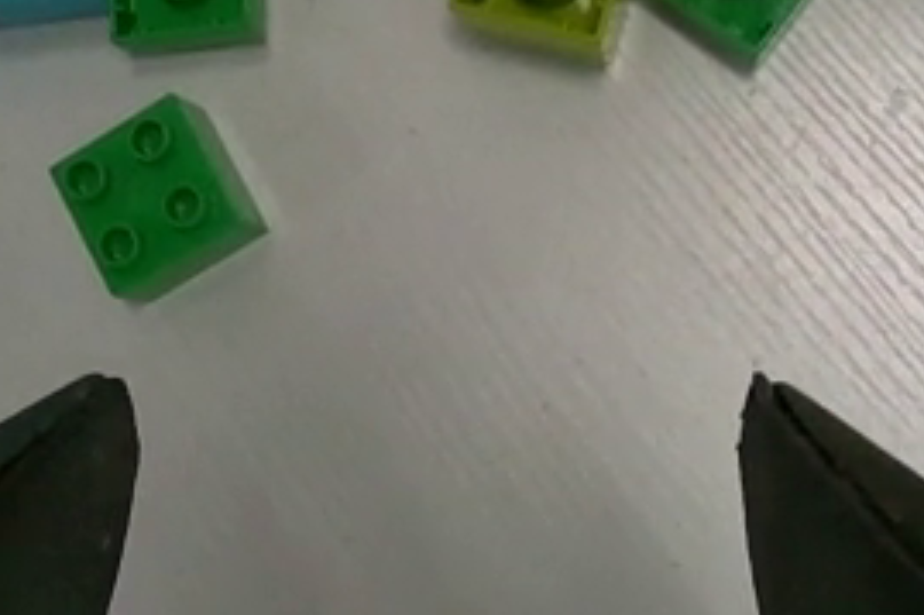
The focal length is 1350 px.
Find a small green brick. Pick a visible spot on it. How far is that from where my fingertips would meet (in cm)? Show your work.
Where the fingertips would meet: at (434, 414), depth ≈ 14.9 cm
Small green brick: at (159, 200), depth ≈ 27.4 cm
Forward = object depth − fingertip depth = 27.4 − 14.9 = 12.5 cm
Right of the fingertips ≈ -6.1 cm
Down from the fingertips ≈ -2.9 cm
Straight-line distance = √(forward² + right² + down²) = √(12.5² + (-6.1)² + (-2.9)²) = 14.2 cm
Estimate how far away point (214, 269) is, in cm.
29.3
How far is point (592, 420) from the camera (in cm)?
27.7
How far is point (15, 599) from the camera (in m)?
0.114
